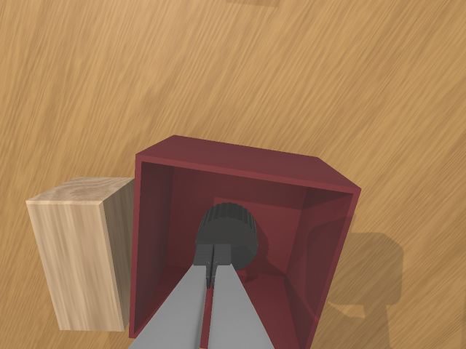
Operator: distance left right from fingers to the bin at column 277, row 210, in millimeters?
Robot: I'd say 44 millimeters to the right.
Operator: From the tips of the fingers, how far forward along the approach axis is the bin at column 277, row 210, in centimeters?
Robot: Looks like 4.4 centimeters.
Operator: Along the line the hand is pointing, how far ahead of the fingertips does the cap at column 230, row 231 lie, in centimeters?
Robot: Approx. 2.2 centimeters.
